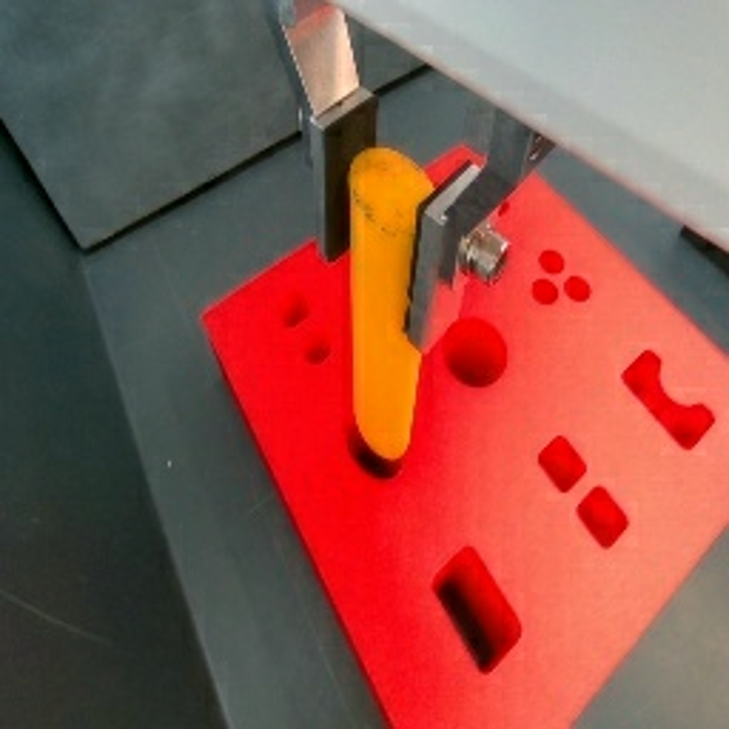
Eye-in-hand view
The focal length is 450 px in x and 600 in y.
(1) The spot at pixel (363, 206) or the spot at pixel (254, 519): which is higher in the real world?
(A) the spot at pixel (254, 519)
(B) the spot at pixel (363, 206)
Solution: B
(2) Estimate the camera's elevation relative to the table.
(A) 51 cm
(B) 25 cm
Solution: B
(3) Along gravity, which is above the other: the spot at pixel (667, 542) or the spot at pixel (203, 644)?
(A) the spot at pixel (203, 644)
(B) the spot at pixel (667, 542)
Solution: B
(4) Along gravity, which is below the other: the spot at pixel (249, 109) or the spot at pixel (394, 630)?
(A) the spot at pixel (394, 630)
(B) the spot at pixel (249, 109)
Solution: B
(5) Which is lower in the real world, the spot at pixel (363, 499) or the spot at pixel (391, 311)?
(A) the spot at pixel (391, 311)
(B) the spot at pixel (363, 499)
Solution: B
